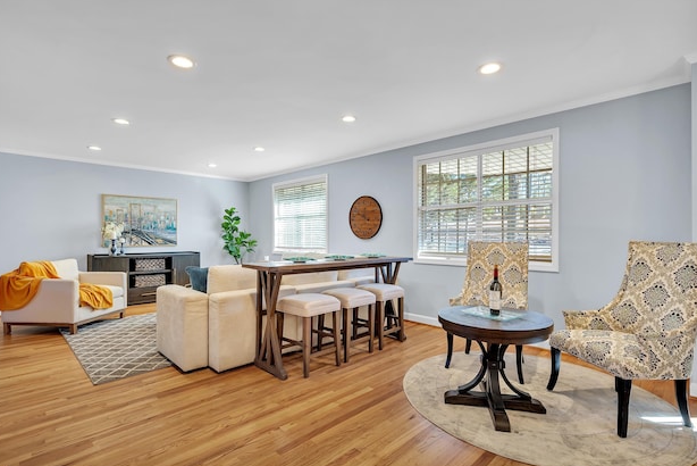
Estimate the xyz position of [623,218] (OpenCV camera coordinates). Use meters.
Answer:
(2.48, -0.13, 3.13)

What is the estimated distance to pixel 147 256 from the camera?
5869 mm

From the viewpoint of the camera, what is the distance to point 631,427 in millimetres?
2104

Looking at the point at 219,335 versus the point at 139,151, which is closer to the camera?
the point at 219,335

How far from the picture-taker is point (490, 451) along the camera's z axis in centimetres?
187

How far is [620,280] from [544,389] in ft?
4.40

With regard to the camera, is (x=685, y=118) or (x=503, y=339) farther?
(x=685, y=118)

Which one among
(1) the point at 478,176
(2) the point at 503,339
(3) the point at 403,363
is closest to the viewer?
(2) the point at 503,339

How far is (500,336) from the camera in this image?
6.64ft

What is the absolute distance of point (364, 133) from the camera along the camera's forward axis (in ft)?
14.4

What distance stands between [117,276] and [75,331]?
1.00 m

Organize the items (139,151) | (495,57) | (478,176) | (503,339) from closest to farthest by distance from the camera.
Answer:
(503,339), (495,57), (478,176), (139,151)

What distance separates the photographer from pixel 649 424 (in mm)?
2140

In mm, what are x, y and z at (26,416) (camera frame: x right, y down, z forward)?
(-2065, 1176, 2199)

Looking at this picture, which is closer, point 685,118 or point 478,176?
point 685,118

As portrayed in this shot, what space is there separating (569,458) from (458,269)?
8.33 feet

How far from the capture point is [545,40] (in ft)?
7.55

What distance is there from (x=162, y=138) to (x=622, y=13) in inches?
186

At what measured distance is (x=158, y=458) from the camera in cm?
179

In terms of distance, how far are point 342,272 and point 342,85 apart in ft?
7.14

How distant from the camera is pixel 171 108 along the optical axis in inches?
136

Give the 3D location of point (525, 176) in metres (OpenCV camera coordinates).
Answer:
(1.92, -0.61, 3.77)

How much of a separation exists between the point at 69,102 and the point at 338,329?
3.34m
